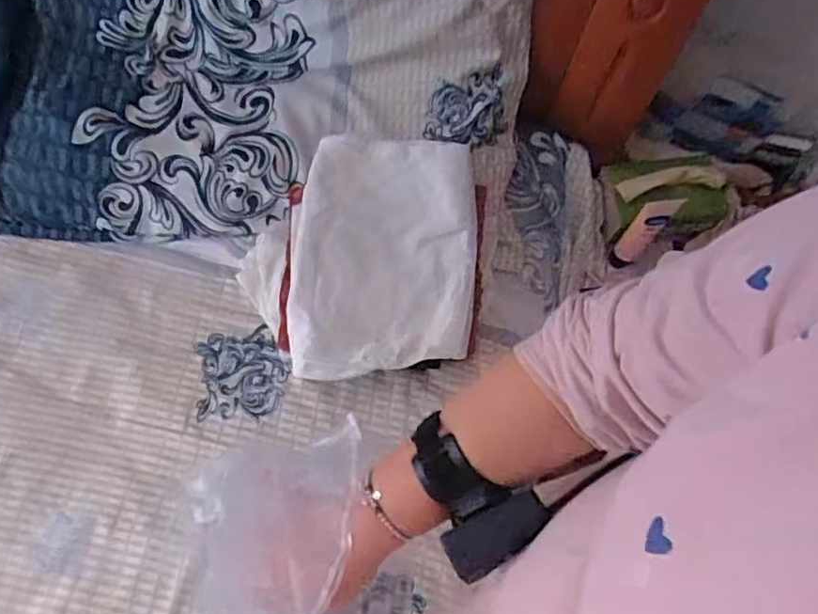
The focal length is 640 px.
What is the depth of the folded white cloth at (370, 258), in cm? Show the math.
Edges: (339, 136), (339, 381)
Actual size ~ 29.1 cm
Size in pixels = 381 - 136 = 245 px
Distance = focal length * actual size / size in pixels = 640 * 29.1 / 245 = 76.0 cm
